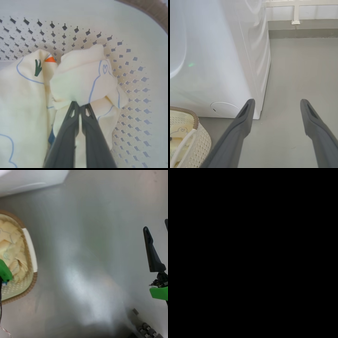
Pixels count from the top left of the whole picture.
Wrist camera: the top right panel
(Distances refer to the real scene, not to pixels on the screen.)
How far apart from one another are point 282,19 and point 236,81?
0.922m

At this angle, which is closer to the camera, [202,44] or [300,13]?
[202,44]

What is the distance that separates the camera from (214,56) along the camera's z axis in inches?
9.78

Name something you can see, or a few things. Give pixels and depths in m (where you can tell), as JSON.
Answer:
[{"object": "short vertical post", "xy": [296, 14], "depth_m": 0.860}, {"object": "band stand white wall panels", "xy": [334, 12]}, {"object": "smooth grey poured floor", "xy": [334, 69], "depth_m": 0.560}, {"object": "cream horizontal rail", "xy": [334, 3]}]

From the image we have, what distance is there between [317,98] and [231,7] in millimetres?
443

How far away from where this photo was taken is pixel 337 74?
533 millimetres

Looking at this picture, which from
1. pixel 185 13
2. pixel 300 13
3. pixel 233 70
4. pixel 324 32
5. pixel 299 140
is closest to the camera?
pixel 185 13

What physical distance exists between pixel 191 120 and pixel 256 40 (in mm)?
320

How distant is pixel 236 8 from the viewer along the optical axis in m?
0.211

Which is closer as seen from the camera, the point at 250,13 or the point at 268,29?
the point at 250,13

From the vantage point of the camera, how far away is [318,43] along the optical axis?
77.4 centimetres

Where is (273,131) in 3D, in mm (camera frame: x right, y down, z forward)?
(67, 168, 400)

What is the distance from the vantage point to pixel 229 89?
32.1 centimetres

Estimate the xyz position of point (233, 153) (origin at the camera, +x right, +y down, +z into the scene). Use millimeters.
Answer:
(-10, 34, 57)

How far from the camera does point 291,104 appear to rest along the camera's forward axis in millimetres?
462

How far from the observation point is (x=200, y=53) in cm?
25.0

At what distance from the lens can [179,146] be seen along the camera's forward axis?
0.269 meters

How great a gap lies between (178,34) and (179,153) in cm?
24.5
